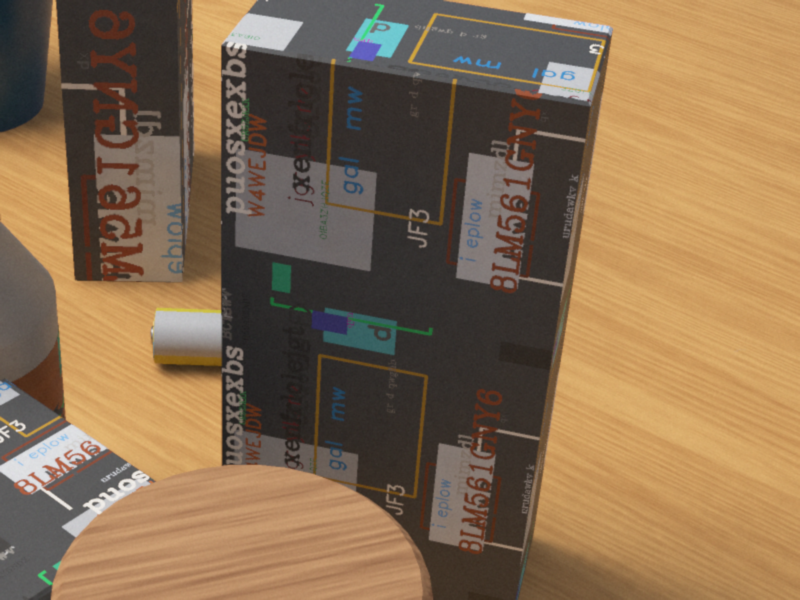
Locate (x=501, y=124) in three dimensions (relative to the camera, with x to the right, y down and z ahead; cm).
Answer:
(2.2, -3.8, 32.7)

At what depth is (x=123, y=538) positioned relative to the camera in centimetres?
27.7

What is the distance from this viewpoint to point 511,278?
34.8 cm

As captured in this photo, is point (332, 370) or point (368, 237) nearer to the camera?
point (368, 237)

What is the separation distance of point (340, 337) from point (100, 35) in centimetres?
16.8

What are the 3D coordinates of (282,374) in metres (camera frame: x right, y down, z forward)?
(-0.029, 0.019, 0.379)

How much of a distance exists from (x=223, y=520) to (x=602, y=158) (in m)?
0.386

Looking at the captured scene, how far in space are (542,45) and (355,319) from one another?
7.9cm

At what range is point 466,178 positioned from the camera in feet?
1.104

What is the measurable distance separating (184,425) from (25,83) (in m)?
0.206

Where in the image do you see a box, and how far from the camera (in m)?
(406, 258), 0.352 m

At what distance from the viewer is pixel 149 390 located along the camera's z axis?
48.9 centimetres

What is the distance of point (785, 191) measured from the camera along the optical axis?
62.3cm

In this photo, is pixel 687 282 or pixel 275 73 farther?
pixel 687 282

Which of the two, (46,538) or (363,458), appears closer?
(46,538)

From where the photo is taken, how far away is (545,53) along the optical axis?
1.110 feet

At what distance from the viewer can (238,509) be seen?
11.22 inches

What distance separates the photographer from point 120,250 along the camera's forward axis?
53.0cm
